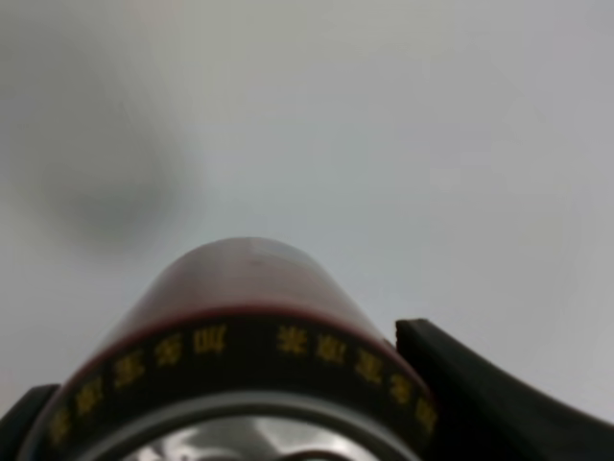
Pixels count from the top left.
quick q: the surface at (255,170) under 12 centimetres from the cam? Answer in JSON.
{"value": false}

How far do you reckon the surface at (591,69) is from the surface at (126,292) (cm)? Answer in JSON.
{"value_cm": 25.6}

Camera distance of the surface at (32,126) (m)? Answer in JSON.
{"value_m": 0.252}

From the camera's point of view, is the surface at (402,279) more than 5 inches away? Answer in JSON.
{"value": true}

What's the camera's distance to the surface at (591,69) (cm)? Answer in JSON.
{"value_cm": 30.3}

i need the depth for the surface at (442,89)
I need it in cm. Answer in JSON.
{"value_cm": 29.0}

